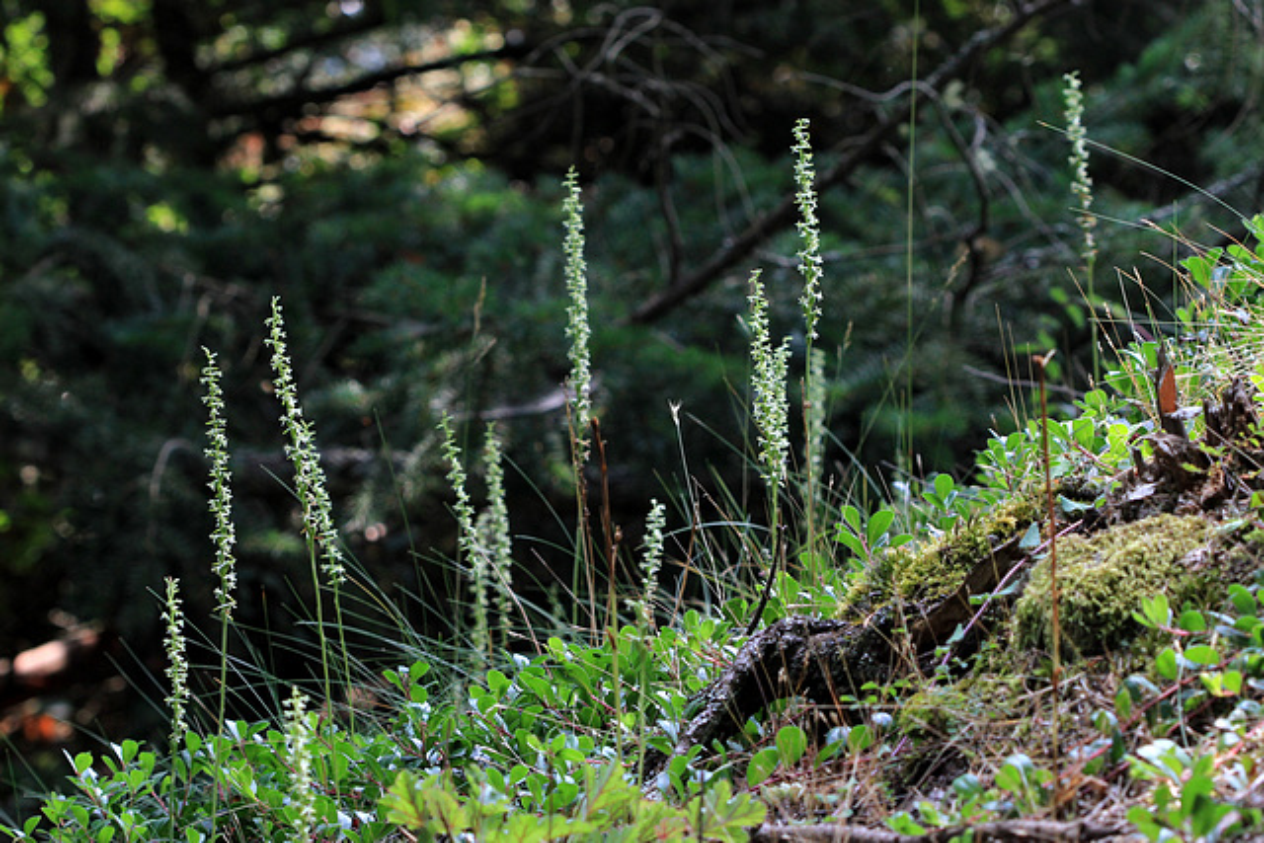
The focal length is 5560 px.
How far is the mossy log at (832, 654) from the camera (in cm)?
354.2
